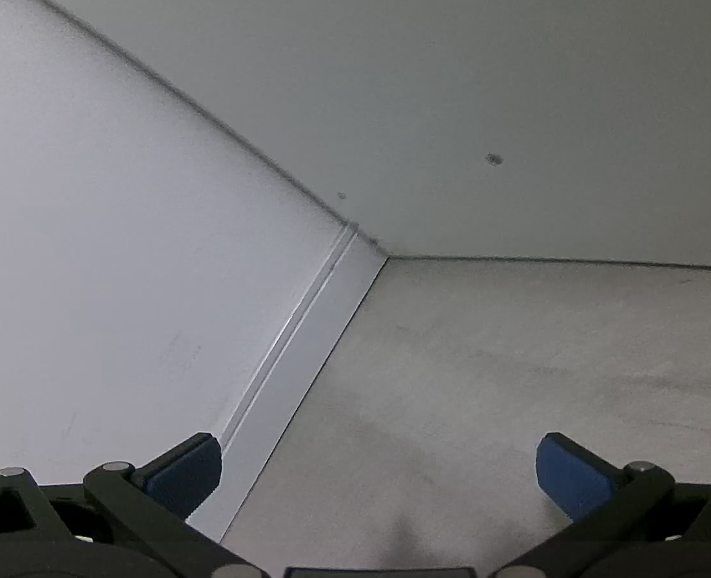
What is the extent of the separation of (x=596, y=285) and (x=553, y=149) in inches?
4.40

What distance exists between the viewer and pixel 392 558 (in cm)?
30.1

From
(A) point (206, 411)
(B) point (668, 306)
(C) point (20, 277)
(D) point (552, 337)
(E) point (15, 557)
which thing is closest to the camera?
(E) point (15, 557)

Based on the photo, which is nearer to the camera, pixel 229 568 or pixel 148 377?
pixel 229 568

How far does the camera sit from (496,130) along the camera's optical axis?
0.856ft

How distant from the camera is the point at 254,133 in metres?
0.458

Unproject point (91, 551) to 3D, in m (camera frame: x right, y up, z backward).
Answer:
(-0.039, -0.037, -0.054)

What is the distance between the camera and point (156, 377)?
1.553 feet

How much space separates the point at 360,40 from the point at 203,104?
0.858 ft

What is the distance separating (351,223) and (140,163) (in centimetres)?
24.5

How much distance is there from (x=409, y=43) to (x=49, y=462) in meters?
0.515

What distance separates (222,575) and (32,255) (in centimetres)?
48.1

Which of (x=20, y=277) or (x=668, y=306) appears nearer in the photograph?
(x=668, y=306)

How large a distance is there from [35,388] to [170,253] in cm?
20.8

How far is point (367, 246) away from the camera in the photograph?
1.839ft

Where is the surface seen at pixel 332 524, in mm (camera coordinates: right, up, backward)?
(-22, -201, -375)

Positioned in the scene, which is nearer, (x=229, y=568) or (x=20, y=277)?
(x=229, y=568)

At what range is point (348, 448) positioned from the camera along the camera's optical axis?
1.393 ft

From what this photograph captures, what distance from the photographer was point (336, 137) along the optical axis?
14.91 inches

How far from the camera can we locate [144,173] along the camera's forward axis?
45.9cm

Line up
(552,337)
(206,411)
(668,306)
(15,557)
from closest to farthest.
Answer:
1. (15,557)
2. (668,306)
3. (552,337)
4. (206,411)

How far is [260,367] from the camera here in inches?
20.53

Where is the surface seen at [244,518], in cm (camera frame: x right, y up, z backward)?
(-13.1, -26.2, -49.7)
